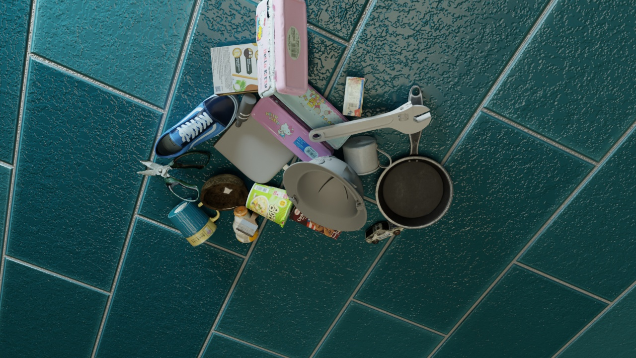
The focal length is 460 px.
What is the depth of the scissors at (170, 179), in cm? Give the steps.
Edges: (140, 161), (209, 161)
True size parallel to the image plane ≈ 17.4 cm
Size in pixels = 209 − 140 = 69 px
Depth = focal length × true size ÷ size in pixels = 460 × 17.4 ÷ 69 = 116.0 cm
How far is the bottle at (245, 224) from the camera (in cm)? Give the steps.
Edges: (244, 205), (244, 243)
True size parallel to the image plane ≈ 9.8 cm
Size in pixels = 243 − 205 = 38 px
Depth = focal length × true size ÷ size in pixels = 460 × 9.8 ÷ 38 = 118.6 cm
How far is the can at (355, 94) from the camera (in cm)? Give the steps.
Edges: (355, 77), (351, 116)
True size parallel to the image plane ≈ 8.8 cm
Size in pixels = √((355 − 351)² + (116 − 77)²) = 39 px
Depth = focal length × true size ÷ size in pixels = 460 × 8.8 ÷ 39 = 103.8 cm
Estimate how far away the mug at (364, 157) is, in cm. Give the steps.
Edges: (349, 138), (376, 170)
True size parallel to the image plane ≈ 10.0 cm
Size in pixels = √((376 − 349)² + (170 − 138)²) = 42 px
Depth = focal length × true size ÷ size in pixels = 460 × 10.0 ÷ 42 = 109.5 cm
